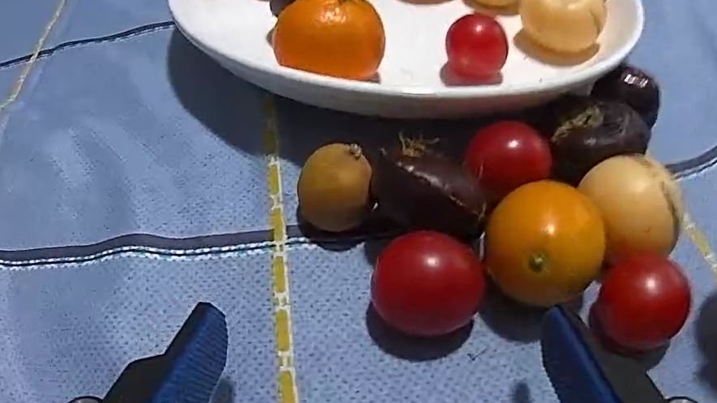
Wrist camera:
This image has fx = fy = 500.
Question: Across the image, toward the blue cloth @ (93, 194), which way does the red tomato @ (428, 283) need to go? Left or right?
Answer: Left

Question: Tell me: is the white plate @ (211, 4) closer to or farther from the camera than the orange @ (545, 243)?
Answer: Farther

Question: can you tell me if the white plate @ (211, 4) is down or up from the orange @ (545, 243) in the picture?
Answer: Up

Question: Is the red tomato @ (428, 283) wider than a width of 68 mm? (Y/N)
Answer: N

